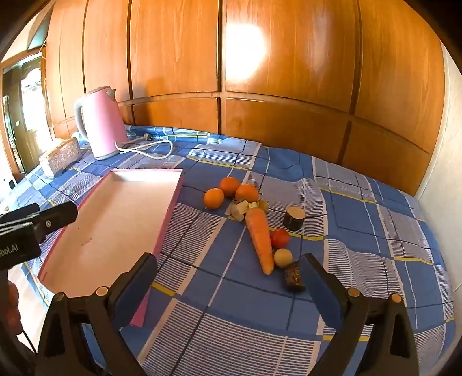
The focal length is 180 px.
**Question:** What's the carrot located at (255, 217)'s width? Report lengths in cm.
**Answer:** 2.5 cm

